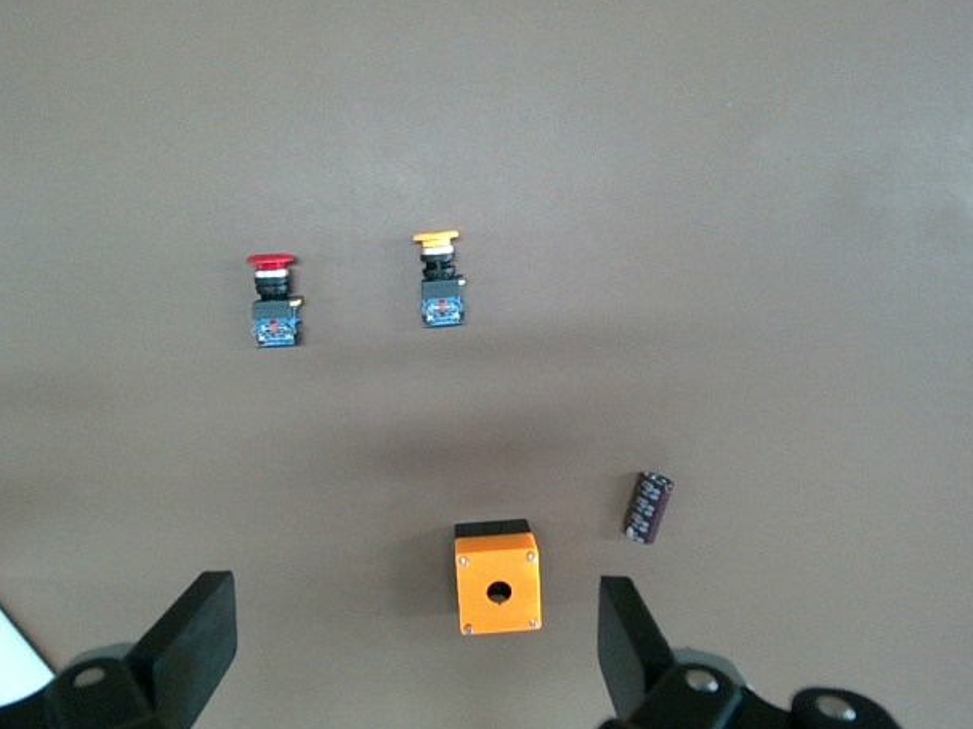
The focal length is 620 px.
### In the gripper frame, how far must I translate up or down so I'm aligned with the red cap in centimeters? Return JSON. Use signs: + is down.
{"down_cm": -10.6}

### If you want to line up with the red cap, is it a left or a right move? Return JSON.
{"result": "left"}

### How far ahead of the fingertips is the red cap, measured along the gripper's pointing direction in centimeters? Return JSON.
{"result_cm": 36.6}

